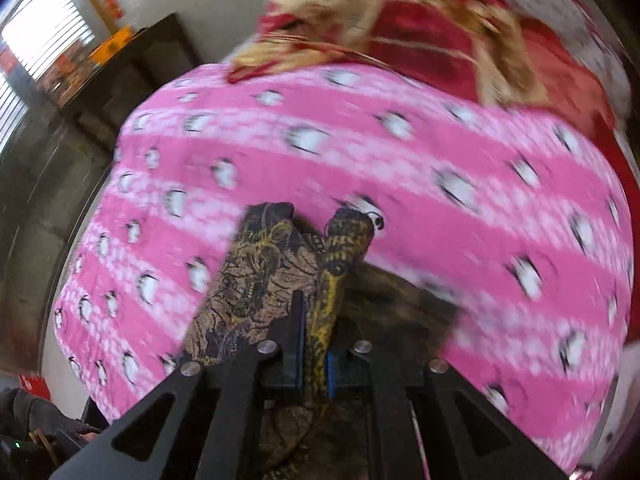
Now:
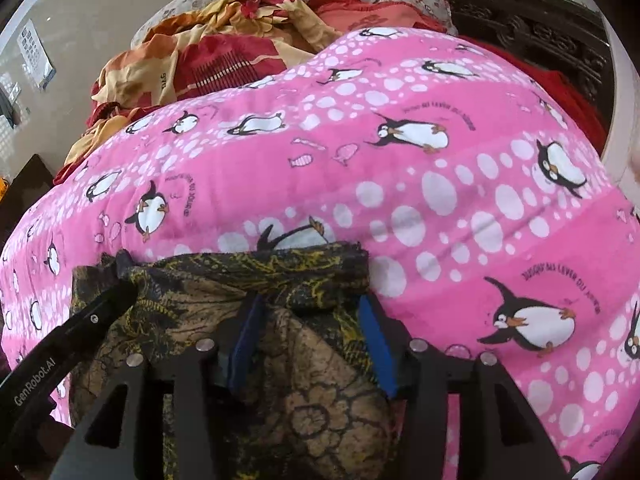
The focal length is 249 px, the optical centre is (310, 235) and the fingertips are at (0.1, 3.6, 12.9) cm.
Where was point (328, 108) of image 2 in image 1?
[503, 210]
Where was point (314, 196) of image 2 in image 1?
[464, 283]
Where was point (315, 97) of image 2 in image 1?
[501, 187]
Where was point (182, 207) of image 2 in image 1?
[399, 241]
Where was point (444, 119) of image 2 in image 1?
[548, 281]
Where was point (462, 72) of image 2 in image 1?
[588, 245]
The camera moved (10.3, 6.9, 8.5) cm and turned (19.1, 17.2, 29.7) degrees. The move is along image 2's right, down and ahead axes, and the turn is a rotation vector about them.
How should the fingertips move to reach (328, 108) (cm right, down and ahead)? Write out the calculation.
Match in image 1: (503, 210)
Lens distortion: too large to triangulate
Depth by eye ~ 17.9 cm
Right of the camera ~ 1.4 cm
Down from the camera ~ -10.2 cm
From the fingertips = (right, down, depth) - fingertips = (1.4, -10.2, 17.9) - (0.1, 3.6, 12.9) = (1.3, -13.8, 5.0) cm
Between the fingers? no
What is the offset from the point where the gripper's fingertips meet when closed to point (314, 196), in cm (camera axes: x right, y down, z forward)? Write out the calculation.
Match in image 1: (464, 283)
Lens distortion: too large to triangulate
Depth by eye ~ 13.1 cm
Right of the camera = (x - centre x) * depth / focal length = (314 - 310) * 13.1 / 249 = 0.2 cm
Down from the camera = (y - centre y) * depth / focal length = (196 - 235) * 13.1 / 249 = -2.1 cm
From the fingertips = (right, down, depth) - fingertips = (0.2, -2.1, 13.1) - (0.1, 3.6, 12.9) = (0.1, -5.7, 0.2) cm
Between the fingers? no
